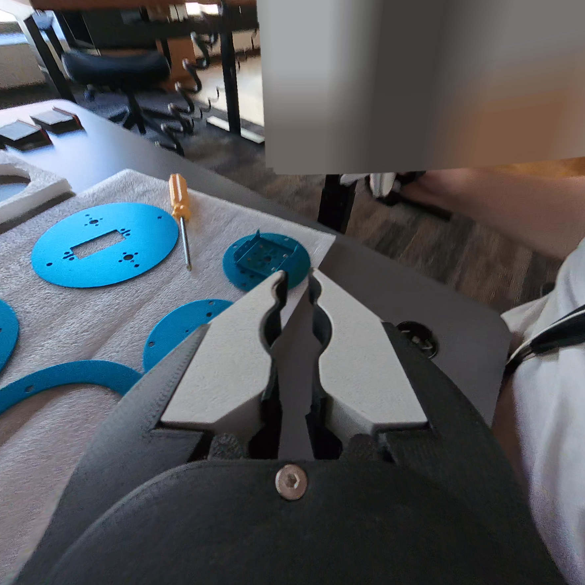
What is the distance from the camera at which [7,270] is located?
0.228 m

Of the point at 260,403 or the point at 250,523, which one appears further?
the point at 260,403

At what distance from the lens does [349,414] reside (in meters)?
0.065

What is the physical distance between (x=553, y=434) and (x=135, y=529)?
22.8 centimetres

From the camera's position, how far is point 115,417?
6.6 centimetres

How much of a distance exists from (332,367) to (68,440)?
0.166 metres

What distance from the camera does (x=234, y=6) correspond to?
1.332 meters

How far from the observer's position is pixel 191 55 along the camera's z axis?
2.781 metres

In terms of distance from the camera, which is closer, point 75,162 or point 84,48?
point 75,162

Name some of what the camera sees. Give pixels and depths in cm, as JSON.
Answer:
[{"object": "white foam sheet", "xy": [86, 322], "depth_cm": 20.0}]

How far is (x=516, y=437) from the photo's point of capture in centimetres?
17.3

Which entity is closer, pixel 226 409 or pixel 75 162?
pixel 226 409

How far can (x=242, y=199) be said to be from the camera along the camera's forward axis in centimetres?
32.2

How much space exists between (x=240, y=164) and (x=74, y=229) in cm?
176.5

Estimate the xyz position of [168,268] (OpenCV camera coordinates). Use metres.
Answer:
(-0.110, -0.021, 0.239)

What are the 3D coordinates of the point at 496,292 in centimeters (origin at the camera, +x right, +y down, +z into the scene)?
(95.8, 0.5, 122.1)

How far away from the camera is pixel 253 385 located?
73mm

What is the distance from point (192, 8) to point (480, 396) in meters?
1.787
